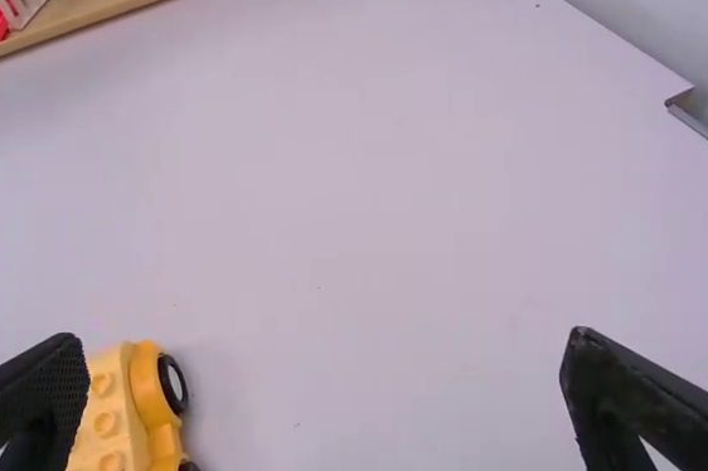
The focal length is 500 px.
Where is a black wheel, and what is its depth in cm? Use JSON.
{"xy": [173, 384], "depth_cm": 22.1}
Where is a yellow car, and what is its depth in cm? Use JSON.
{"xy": [129, 435], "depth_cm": 18.8}
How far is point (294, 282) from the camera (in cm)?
26.4
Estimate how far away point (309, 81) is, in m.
0.364
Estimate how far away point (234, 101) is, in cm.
36.0
